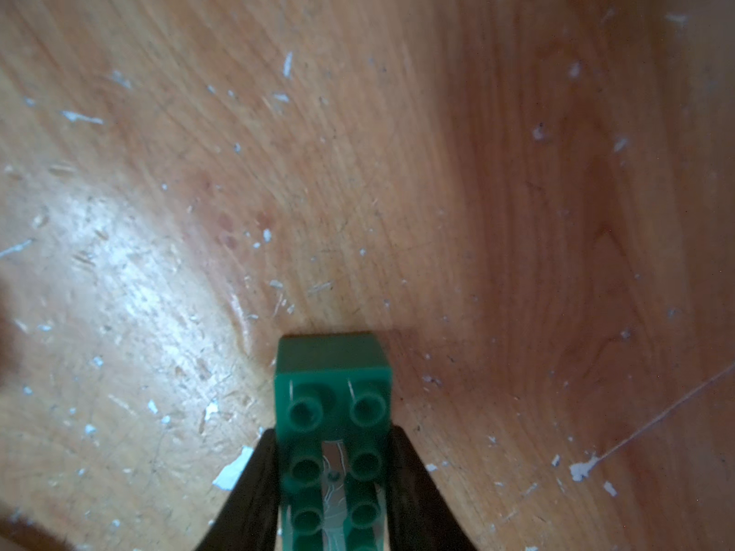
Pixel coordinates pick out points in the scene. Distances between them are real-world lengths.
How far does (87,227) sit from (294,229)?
2.19 inches

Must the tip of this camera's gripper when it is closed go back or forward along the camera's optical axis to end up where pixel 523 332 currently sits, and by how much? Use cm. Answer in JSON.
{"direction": "forward", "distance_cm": 2.1}

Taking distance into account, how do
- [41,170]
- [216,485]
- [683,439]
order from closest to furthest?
[41,170], [216,485], [683,439]

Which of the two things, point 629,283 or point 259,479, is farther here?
point 629,283

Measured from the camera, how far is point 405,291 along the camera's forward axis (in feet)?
0.335

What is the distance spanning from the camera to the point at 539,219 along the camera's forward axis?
0.106 m

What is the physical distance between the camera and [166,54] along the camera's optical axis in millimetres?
70

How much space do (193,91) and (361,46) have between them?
1.76 inches

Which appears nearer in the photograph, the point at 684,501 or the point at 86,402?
the point at 86,402

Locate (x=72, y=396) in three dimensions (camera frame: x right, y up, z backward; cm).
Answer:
(-9.1, -3.5, -8.6)

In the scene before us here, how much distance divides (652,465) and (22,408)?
0.243 metres

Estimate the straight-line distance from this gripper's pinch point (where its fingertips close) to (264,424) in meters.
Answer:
0.027

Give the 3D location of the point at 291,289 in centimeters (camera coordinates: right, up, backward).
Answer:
(-2.4, -0.4, -9.3)

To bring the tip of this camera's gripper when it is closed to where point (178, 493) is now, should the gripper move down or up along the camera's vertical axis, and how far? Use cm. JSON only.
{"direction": "down", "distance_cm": 2.3}

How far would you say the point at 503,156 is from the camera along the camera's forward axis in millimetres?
97

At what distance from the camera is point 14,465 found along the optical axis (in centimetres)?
8.7

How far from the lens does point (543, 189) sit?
0.104m

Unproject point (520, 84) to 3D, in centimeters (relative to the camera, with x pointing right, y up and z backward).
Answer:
(4.3, 5.1, -9.3)

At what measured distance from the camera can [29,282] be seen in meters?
0.075

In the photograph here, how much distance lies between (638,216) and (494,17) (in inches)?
3.08

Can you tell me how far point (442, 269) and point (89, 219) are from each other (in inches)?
4.05

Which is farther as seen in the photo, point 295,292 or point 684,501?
point 684,501

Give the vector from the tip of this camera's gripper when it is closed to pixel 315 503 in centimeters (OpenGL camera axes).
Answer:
(-0.4, -0.9, 1.1)

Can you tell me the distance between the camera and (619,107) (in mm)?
102

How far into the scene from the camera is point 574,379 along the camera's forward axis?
12.9 cm

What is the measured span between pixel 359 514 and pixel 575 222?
0.356 feet

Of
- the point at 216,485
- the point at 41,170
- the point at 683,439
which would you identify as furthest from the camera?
the point at 683,439
